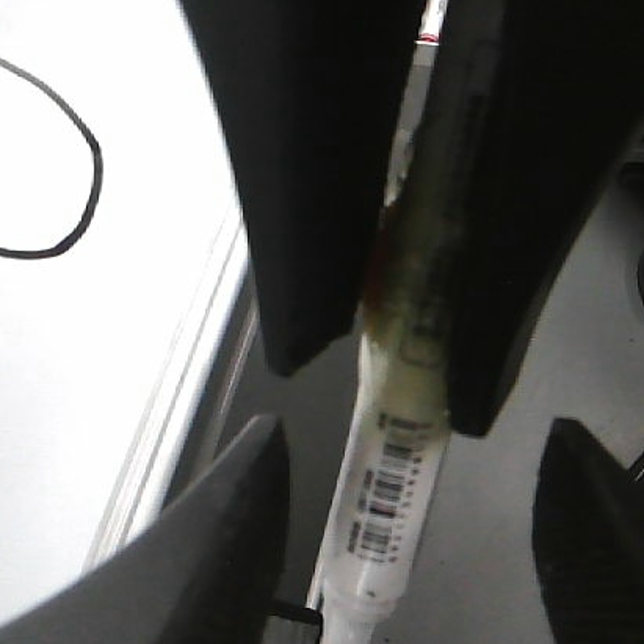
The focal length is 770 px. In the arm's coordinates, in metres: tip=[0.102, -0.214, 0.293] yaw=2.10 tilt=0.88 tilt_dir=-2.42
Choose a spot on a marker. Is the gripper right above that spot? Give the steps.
Marker: pixel (384, 497)
Spot straight below the gripper: (411, 472)
Offset right in the picture ≈ -0.001 m
Offset up in the picture ≈ -0.006 m
Picture right, in the arm's axes = (cos(yaw), sin(yaw)) = (cos(2.10), sin(2.10)) = (-0.505, 0.863)
Picture up, in the arm's axes = (-sin(yaw), cos(yaw)) = (-0.863, -0.505)
Move = offset right × picture right + offset up × picture up = -0.001 × (-0.505, 0.863) + (-0.006) × (-0.863, -0.505) = (0.006, 0.002) m
New position = tip + move = (0.102, -0.214) + (0.006, 0.002) = (0.108, -0.212) m
Length of the move = √(0.006² + 0.002²) = 0.006 m
Lined up (within 0.02 m)? 0.006 < 0.02, so yes
